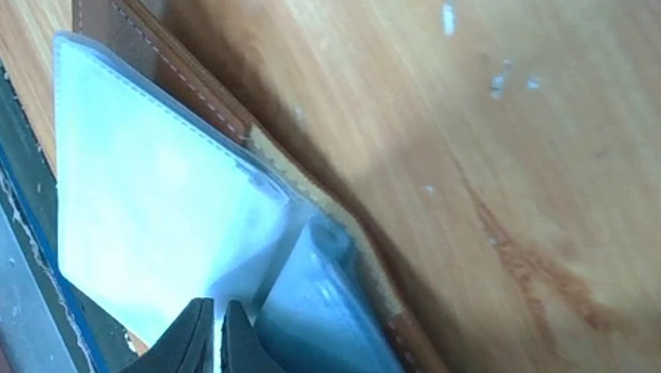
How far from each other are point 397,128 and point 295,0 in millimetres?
29

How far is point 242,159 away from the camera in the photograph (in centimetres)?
11.9

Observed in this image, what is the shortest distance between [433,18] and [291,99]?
36 millimetres

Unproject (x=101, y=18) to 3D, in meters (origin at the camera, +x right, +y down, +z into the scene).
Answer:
(-0.053, -0.039, 0.144)

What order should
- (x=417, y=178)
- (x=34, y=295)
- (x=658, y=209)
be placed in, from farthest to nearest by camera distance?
(x=34, y=295)
(x=417, y=178)
(x=658, y=209)

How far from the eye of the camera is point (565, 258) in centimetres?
8.6

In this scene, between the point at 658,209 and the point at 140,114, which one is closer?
the point at 658,209

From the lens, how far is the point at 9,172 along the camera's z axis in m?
0.32

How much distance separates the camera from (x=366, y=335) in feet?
0.34

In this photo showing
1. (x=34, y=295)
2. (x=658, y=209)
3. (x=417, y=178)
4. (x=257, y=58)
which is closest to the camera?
(x=658, y=209)

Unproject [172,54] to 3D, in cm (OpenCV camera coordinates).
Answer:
(-3.2, -2.7, 12.6)

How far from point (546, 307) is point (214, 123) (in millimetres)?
68

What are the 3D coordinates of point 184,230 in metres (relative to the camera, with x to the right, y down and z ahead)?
(-0.032, 0.009, 0.134)

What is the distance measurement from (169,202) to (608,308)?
8.5 centimetres

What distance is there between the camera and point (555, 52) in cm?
7.8

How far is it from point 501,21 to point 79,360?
31.5cm

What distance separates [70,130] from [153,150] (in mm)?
25

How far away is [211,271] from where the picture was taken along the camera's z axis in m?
0.14

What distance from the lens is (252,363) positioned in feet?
0.33

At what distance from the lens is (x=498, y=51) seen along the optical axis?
3.30 inches

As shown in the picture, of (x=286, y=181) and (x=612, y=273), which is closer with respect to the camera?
(x=612, y=273)

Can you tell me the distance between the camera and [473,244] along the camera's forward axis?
0.10 m

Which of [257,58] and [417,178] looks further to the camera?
[257,58]
